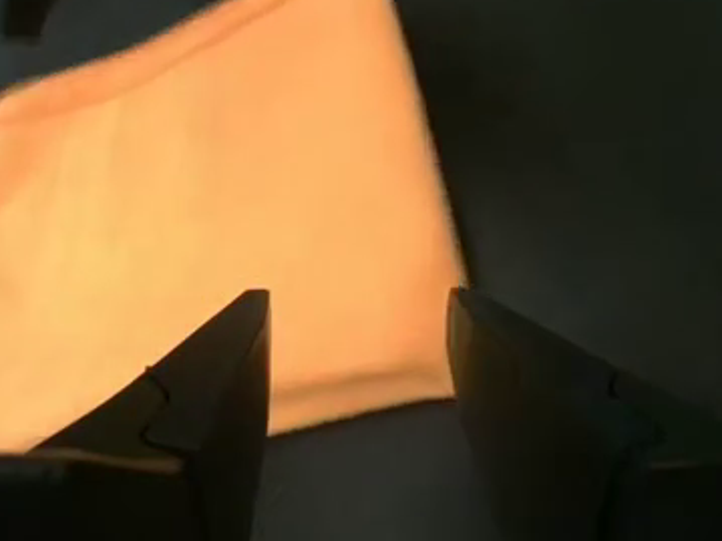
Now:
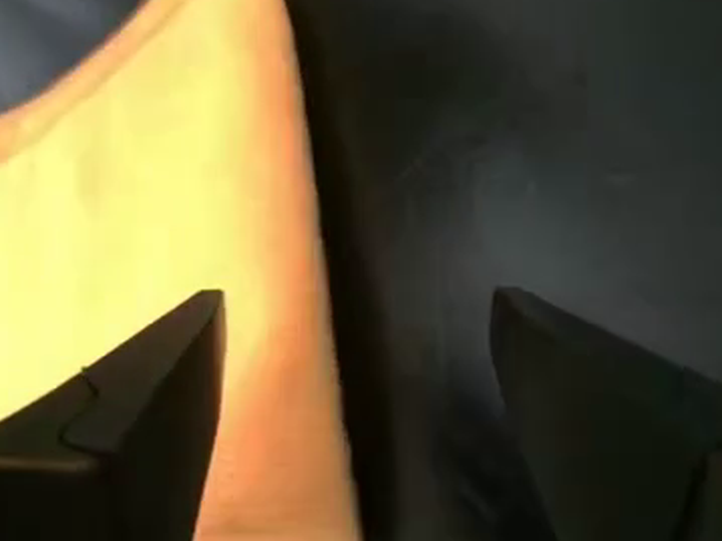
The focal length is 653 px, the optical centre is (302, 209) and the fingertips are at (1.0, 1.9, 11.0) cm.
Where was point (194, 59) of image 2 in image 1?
[306, 38]
